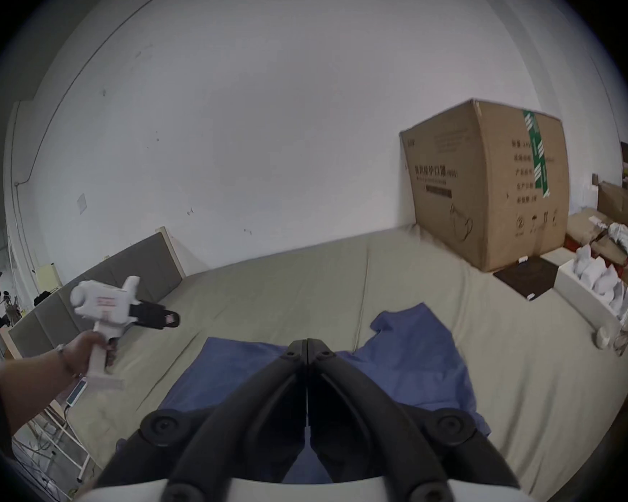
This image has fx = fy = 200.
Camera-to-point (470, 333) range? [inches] about 12.4 inches
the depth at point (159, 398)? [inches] about 12.1 inches
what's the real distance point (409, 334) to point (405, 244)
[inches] about 19.5 inches
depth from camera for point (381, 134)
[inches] about 34.2 inches
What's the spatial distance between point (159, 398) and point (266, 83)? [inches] about 51.3 inches
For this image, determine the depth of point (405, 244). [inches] about 31.1 inches
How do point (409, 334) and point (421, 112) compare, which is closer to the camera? point (409, 334)
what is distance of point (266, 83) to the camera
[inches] about 31.1 inches
